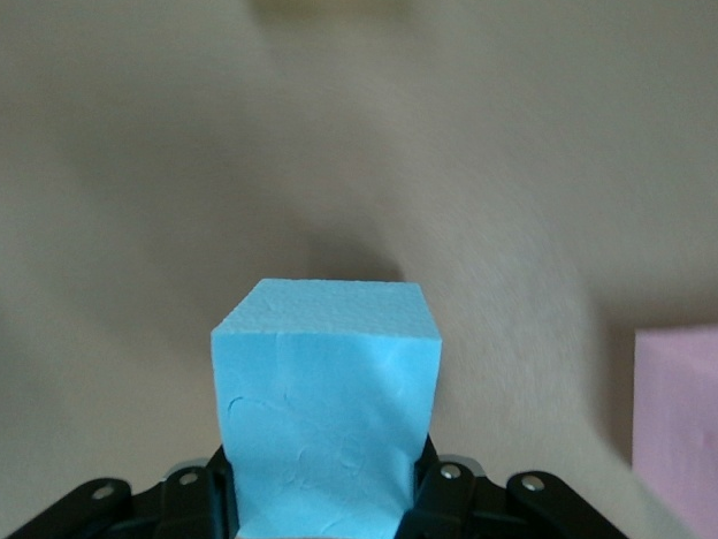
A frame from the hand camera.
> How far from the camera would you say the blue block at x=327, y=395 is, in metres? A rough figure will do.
0.11 m
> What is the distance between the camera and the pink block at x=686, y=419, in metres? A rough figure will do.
0.15 m
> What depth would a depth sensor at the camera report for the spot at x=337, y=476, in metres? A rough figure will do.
0.11 m
